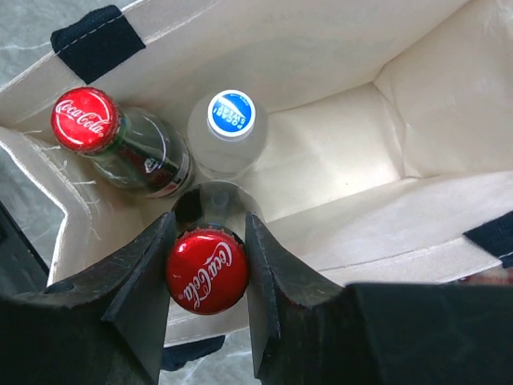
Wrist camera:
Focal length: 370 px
Operator: If a robot misplaced the blue-capped bottle located at 227,130 onto the red-capped cola bottle located at 134,147's location, which direction in the image fixes it, right or left?
Robot: right
Operator: If the image were rotated by two quarter turns, would the red-capped cola bottle located at 134,147 sit on the left or right?
Robot: right
